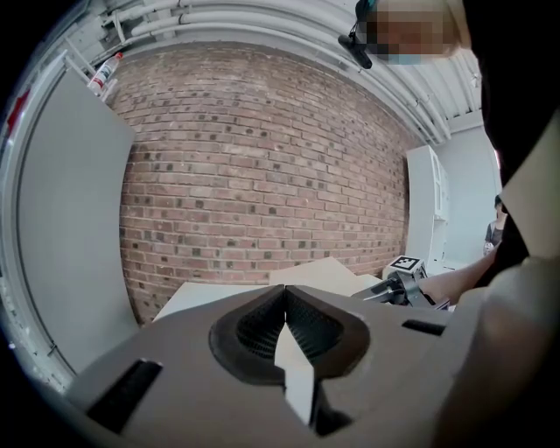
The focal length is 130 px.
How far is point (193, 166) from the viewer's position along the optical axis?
1.825 feet

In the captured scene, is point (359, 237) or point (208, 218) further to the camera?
point (359, 237)

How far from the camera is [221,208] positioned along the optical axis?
0.613 m

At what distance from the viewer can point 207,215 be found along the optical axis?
594mm

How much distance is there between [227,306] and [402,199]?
162.1 centimetres

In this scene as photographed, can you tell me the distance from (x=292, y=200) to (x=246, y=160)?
0.326 meters

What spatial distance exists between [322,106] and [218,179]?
88.0 centimetres

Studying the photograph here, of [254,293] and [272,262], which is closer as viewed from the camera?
[254,293]

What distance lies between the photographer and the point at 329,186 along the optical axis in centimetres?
78.2

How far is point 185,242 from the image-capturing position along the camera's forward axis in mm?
568

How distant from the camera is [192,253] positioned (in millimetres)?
579

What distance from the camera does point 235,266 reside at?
0.646 m

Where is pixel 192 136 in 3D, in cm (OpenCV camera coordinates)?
(-47.1, -44.8, 53.7)

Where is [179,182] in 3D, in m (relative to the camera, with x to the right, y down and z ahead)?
(-0.506, -0.199, 0.541)

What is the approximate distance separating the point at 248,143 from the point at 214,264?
0.660 m

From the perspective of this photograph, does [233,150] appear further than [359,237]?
No

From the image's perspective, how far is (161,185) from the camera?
1.683 ft

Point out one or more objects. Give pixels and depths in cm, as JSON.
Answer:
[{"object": "brick wall", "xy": [255, 157], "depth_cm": 64.2}]
